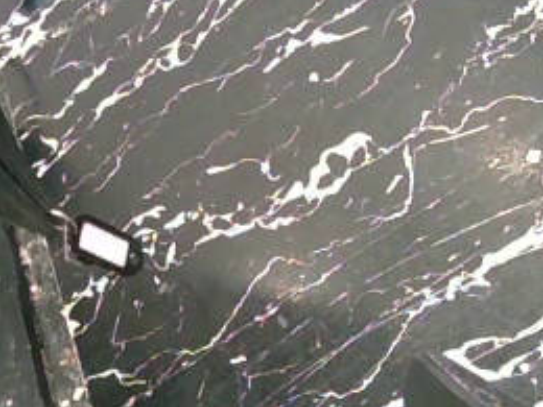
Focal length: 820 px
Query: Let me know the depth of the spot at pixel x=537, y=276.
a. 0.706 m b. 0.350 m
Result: b. 0.350 m
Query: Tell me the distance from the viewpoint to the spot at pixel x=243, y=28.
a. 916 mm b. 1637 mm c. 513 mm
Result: c. 513 mm
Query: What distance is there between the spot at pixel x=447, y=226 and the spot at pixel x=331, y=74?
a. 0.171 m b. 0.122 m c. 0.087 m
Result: b. 0.122 m
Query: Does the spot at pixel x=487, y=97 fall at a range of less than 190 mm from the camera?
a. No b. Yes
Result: a. No
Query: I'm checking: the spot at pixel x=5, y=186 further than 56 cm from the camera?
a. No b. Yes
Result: a. No
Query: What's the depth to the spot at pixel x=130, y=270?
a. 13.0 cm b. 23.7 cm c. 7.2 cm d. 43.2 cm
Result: d. 43.2 cm
